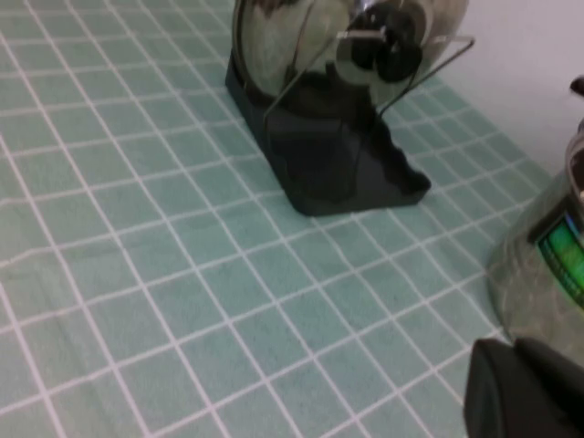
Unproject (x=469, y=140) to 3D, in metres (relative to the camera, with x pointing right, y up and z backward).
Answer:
(0.200, 0.100, -0.620)

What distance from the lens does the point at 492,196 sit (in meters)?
0.56

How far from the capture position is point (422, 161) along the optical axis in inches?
22.38

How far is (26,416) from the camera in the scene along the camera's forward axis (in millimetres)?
299

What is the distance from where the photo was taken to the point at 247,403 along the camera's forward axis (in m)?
0.34

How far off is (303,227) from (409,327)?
4.51 inches

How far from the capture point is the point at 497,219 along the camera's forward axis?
1.775ft

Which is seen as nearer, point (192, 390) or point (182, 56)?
point (192, 390)

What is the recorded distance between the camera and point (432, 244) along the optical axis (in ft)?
1.60

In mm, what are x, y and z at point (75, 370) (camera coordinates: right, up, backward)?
(-124, -80, -322)

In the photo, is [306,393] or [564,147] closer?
[306,393]

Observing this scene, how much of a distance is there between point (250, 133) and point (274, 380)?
0.24 meters

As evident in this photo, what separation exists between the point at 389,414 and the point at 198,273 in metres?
0.16

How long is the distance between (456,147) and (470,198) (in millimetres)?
79

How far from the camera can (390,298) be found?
431mm

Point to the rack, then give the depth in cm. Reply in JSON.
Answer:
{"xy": [338, 164], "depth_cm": 52.1}

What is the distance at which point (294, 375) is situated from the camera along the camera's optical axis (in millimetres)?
362

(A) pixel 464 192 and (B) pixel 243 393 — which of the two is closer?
(B) pixel 243 393
